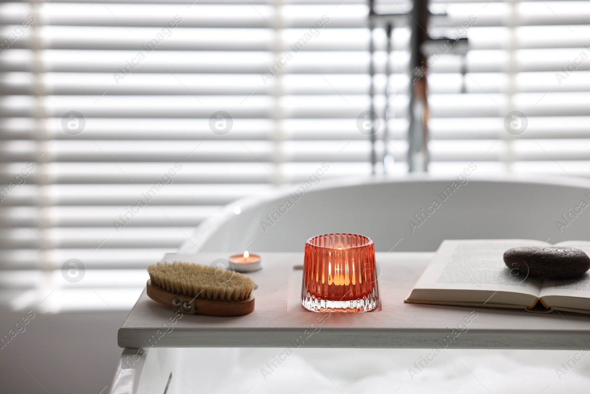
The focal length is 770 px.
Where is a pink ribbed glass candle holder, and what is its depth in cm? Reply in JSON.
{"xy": [340, 274], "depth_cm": 81.2}
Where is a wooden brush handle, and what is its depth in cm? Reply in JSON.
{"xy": [200, 303], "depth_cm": 80.2}
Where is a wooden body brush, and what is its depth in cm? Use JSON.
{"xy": [200, 289], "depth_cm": 80.1}
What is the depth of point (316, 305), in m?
0.817
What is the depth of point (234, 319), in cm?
79.8
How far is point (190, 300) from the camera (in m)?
0.803
